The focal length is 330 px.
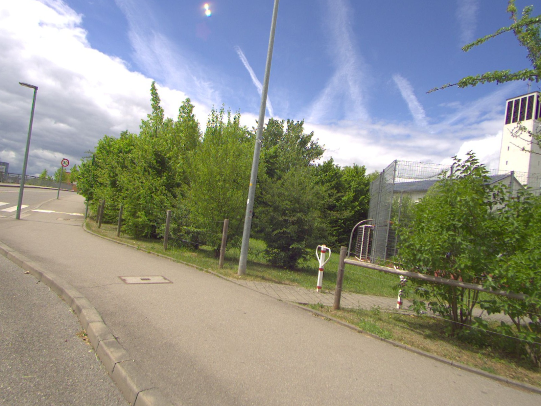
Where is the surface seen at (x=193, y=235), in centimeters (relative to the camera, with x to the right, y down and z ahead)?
(-223, 90, 950)

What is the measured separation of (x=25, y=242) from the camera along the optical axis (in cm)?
789

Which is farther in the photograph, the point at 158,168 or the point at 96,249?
the point at 158,168

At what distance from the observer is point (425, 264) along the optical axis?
4924 mm

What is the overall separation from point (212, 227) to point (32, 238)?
15.6ft

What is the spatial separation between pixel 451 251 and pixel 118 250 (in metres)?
7.37

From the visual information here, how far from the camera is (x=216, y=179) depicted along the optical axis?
923cm

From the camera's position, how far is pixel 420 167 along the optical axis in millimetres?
16272

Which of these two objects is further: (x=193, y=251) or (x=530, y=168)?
(x=530, y=168)

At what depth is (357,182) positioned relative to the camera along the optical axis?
23045 mm

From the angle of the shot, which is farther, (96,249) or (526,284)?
(96,249)

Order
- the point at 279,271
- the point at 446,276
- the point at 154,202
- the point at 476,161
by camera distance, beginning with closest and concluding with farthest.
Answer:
the point at 476,161 → the point at 446,276 → the point at 279,271 → the point at 154,202

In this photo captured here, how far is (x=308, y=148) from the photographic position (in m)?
31.0

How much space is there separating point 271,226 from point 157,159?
5.57 meters

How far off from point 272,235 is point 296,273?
3.84ft

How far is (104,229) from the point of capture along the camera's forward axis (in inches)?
499

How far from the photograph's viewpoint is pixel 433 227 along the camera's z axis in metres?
4.71

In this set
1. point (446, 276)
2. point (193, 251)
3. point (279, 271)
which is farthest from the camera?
point (193, 251)

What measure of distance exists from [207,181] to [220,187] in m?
0.63

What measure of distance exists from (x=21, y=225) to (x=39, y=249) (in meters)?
4.77

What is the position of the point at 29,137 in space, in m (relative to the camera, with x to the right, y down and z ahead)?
(-9.37, -2.45, 12.76)

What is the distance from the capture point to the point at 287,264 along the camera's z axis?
8.83 metres

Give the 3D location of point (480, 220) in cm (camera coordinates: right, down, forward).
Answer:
(281, 23, 455)
